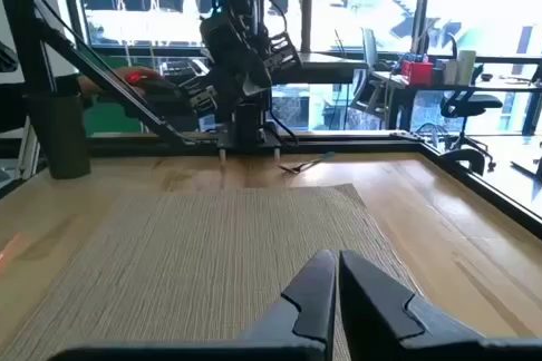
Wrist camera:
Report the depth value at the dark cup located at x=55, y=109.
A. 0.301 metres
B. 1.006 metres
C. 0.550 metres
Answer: C. 0.550 metres
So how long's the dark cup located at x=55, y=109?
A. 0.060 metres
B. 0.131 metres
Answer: B. 0.131 metres
